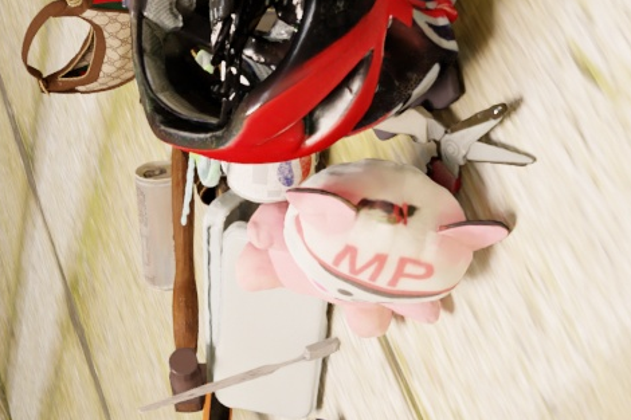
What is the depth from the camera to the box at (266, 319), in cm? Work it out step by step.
Edge pixels: (255, 206), (260, 414)
Physical size across the view ≈ 17.7 cm
Size in pixels = sqrt((260 - 255)^2 + (414 - 206)^2) = 208 px
Focal length ≈ 1230 px
Distance = focal length * physical size / size in pixels = 1230 * 17.7 / 208 = 104.7 cm
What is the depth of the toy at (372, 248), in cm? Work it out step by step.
Edge pixels: (260, 206), (455, 287)
Physical size across the view ≈ 14.1 cm
Size in pixels = sqrt((455 - 260)^2 + (287 - 206)^2) = 211 px
Distance = focal length * physical size / size in pixels = 1230 * 14.1 / 211 = 82.2 cm
